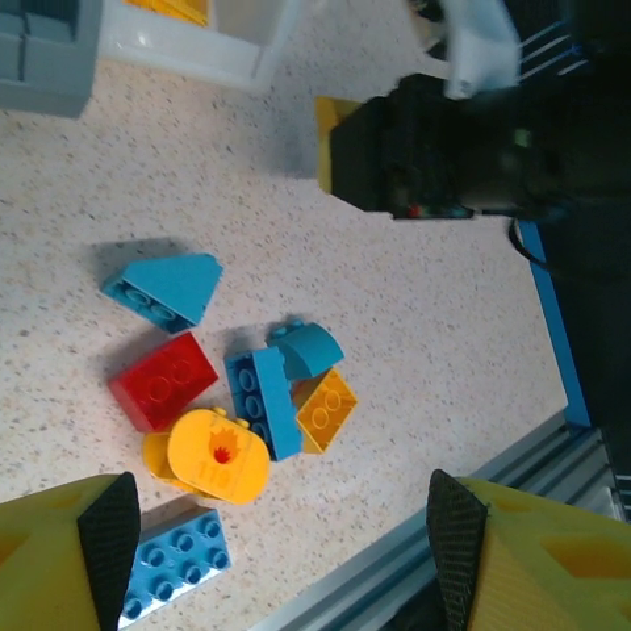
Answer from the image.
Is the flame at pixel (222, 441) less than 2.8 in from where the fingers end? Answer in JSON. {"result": false}
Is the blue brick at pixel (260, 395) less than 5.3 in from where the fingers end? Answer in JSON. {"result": false}
